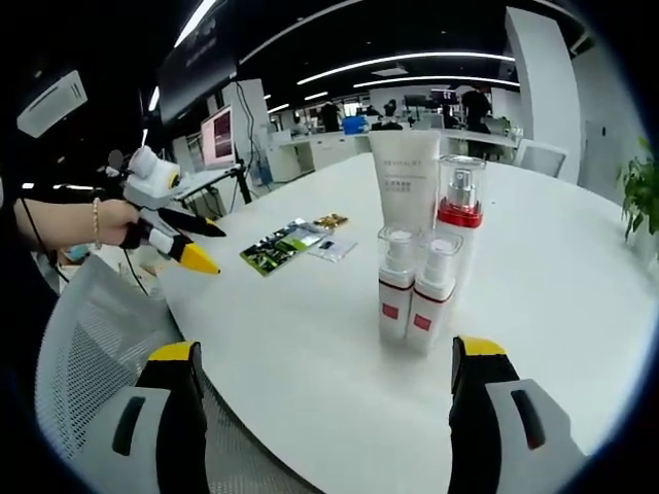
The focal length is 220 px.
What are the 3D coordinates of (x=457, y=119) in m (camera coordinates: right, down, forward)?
(2.733, -2.675, 3.364)

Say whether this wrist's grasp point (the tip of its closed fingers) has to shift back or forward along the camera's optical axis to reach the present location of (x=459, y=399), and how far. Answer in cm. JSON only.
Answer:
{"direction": "back", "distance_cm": 7.1}

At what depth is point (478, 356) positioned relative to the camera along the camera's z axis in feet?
0.232

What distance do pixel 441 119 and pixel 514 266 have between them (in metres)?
3.777

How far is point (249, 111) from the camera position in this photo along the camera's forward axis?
355.0cm

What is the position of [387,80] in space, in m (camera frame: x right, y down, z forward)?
(1.484, -4.070, 4.005)

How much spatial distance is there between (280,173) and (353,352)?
3779mm

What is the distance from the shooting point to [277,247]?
0.409 m

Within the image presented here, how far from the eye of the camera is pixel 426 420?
4.90 inches

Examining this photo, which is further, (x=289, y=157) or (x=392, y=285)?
(x=289, y=157)

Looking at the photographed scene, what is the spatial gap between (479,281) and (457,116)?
501.8 cm

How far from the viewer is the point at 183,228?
0.942ft

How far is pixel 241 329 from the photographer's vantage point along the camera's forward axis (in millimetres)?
251

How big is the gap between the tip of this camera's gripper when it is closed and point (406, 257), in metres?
0.068

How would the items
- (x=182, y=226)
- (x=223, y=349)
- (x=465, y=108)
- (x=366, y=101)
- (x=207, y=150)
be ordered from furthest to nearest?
(x=366, y=101), (x=465, y=108), (x=207, y=150), (x=182, y=226), (x=223, y=349)

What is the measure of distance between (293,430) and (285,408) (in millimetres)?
25

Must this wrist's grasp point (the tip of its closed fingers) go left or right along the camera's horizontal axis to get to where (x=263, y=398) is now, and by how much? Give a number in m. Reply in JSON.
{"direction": "left", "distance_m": 0.073}

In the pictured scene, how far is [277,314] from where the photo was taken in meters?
0.267

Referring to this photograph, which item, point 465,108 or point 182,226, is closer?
point 182,226

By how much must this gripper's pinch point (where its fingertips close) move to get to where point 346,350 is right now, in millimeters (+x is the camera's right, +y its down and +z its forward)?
(9, 50, 79)

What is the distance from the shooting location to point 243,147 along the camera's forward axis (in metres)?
3.626

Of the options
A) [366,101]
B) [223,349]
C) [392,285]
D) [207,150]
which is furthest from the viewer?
[366,101]

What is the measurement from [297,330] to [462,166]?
0.234 meters

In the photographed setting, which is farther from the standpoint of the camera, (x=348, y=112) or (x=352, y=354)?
(x=348, y=112)

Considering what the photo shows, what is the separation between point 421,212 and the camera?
17.0cm

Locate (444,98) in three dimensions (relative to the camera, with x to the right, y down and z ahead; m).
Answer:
(2.604, -3.318, 3.459)

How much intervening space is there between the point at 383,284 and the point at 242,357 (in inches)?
7.01
